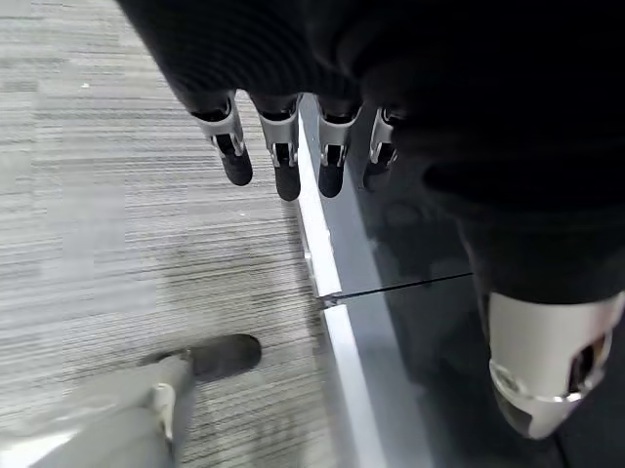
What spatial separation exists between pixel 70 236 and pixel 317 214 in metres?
0.405

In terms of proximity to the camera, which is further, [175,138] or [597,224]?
[175,138]

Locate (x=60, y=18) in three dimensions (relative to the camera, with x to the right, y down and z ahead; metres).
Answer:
(-0.522, -0.472, 0.604)

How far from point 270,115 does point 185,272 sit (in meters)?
0.454

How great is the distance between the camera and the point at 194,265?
532 mm

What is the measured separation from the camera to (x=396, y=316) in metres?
0.447

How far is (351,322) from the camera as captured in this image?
1.401 ft

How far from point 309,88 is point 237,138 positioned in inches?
2.94

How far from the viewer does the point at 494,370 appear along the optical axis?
79 mm

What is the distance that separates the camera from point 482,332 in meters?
0.478

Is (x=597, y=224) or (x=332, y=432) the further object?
(x=332, y=432)

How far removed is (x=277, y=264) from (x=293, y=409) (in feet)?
0.810

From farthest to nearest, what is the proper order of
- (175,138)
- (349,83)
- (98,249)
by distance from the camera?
(175,138), (98,249), (349,83)

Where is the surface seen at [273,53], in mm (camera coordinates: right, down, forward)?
(-10, -42, 65)

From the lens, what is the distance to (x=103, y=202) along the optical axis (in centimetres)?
52.7

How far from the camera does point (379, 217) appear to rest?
19.42 inches

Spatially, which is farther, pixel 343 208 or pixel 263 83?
pixel 343 208

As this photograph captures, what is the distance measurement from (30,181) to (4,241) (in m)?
0.106

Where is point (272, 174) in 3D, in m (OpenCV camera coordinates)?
(-0.096, -0.161, 0.631)

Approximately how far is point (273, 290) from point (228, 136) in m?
0.437

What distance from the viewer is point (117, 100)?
587 millimetres

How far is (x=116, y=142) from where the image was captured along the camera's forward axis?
563 mm

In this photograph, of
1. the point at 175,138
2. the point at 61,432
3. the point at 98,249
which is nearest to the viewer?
the point at 61,432
